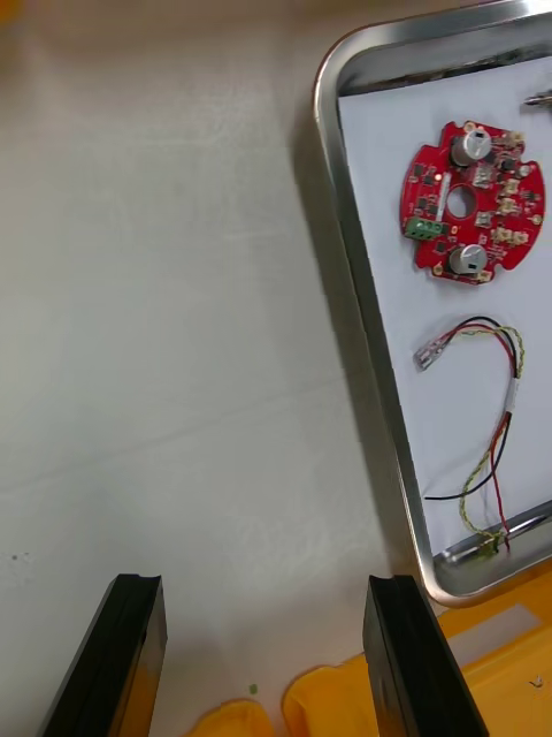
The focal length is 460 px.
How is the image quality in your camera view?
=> The image is a little soft and grainy, but the main objects are still easy to make out.
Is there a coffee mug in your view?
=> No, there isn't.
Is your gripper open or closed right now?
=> My gripper is open, with a wide gap between its two fingers.
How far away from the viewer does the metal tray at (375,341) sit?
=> I'd say 253 millimetres.
